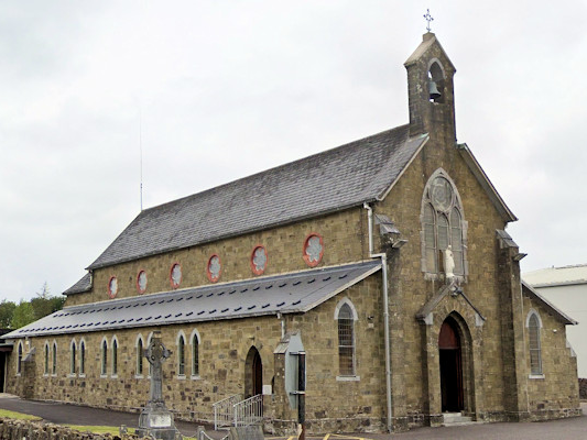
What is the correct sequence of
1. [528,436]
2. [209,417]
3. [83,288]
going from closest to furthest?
[528,436], [209,417], [83,288]

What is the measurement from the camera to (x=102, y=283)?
46.9 meters

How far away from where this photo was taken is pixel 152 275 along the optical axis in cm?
4198

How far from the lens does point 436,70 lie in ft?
107

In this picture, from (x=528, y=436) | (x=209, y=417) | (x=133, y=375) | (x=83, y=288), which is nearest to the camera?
(x=528, y=436)

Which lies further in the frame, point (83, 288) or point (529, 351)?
point (83, 288)

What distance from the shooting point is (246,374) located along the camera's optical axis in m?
28.6

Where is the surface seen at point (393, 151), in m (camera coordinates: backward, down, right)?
(-31.61, -2.87, 4.19)

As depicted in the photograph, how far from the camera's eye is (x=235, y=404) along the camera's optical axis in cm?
2753

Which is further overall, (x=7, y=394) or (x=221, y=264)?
(x=7, y=394)

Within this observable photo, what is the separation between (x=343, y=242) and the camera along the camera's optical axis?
1180 inches

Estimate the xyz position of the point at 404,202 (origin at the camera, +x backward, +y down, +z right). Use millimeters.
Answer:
(-29847, -673, 4386)

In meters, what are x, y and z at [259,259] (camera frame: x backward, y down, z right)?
(-34.20, 1.77, -1.55)

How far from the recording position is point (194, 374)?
1238 inches

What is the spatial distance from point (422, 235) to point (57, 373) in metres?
24.4

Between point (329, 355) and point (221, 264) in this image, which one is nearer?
point (329, 355)

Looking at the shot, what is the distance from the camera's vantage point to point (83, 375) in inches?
1600

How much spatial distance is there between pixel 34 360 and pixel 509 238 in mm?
29826

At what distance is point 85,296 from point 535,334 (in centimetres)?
2865

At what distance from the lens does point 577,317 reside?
165 feet

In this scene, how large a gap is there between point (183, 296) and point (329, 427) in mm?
13772

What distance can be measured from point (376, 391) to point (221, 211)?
15.3m

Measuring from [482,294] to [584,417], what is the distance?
7.35 meters
